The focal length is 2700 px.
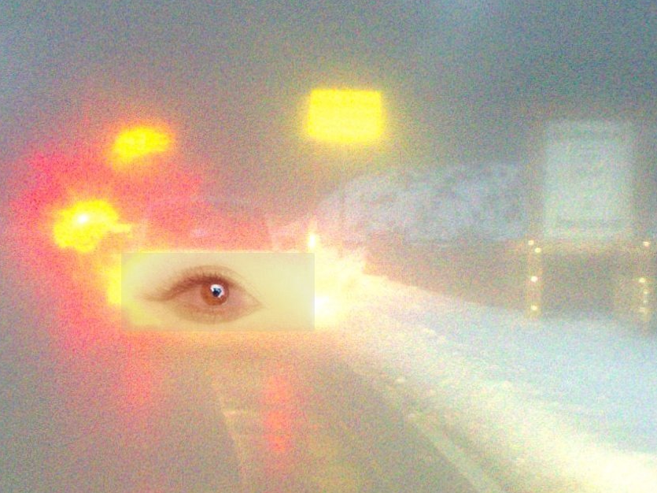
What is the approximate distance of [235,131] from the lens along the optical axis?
114 ft

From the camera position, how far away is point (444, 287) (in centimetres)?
3392

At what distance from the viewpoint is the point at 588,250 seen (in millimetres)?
28327

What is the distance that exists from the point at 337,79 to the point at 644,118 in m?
7.08

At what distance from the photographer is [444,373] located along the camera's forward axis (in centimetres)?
2147

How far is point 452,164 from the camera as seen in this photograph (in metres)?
34.5

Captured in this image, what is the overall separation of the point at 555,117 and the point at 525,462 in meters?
13.5

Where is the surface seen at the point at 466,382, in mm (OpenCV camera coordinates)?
(1014, 989, 19859)

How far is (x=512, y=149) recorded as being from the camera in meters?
34.5

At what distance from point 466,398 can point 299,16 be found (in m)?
16.0

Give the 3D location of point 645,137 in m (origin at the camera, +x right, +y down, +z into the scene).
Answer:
(3.31, -1.14, 28.25)

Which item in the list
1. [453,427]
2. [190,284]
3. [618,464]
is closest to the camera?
[618,464]

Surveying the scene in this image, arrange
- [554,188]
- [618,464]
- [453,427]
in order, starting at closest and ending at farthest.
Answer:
[618,464] < [453,427] < [554,188]

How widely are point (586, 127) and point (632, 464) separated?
15.0m

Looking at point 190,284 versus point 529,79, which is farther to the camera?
point 529,79

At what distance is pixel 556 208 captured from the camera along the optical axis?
93.0 ft

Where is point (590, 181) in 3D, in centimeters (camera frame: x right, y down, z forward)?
(275, -68, 2831)

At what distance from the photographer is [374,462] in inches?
1363

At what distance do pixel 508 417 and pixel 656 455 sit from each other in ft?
12.4

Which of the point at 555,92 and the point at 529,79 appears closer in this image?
the point at 555,92

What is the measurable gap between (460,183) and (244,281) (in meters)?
11.0

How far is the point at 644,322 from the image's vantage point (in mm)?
28232

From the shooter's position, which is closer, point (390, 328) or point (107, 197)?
point (390, 328)
